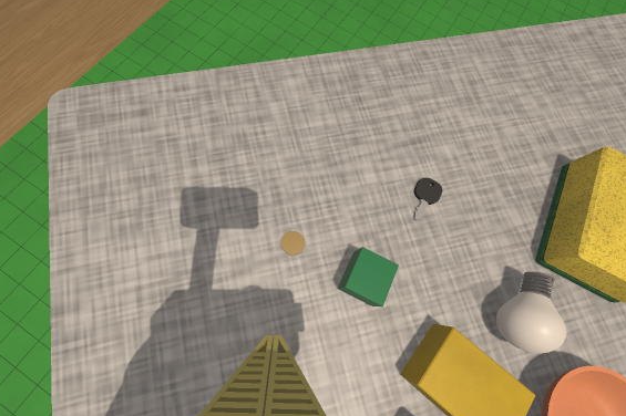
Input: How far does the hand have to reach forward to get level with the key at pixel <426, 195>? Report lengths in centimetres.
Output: I'd say 13.2 centimetres.
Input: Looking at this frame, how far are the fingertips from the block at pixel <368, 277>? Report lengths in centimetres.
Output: Roughly 9.2 centimetres.
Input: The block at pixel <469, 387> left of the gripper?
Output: Nope.
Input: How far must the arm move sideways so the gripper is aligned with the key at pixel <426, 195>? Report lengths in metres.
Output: Around 0.120 metres to the right.
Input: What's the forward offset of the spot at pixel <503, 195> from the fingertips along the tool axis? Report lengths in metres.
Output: Still 0.142 metres.
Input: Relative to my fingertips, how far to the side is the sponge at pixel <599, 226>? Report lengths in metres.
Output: Close to 0.232 metres to the right.
